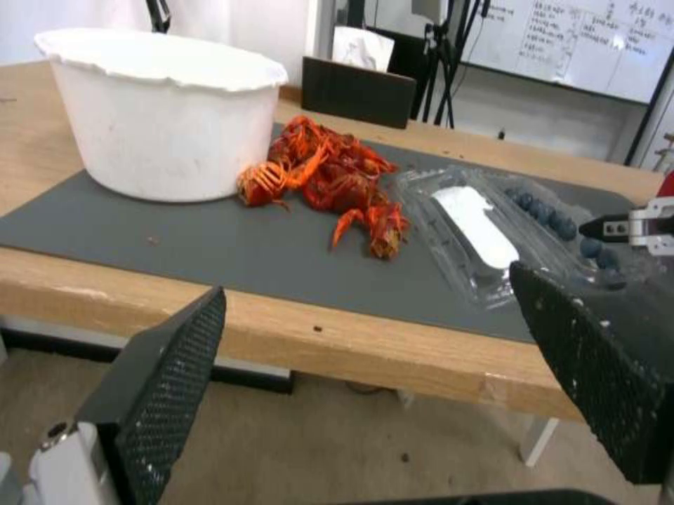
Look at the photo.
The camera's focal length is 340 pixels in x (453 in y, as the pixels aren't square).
- Say the depth of the surface at [284, 341].
- approx. 22.5 cm
- Say the depth of the surface at [634, 72].
- approx. 263.3 cm
- Say the depth of the surface at [19, 352].
- approx. 117.4 cm
- Say the depth of the surface at [578, 181].
- approx. 63.9 cm
- Say the depth of the surface at [417, 36].
- approx. 240.3 cm
- Say the depth of the surface at [567, 457].
- approx. 118.8 cm
- What's the distance to the surface at [418, 362] from the camera position?
- approx. 22.6 cm
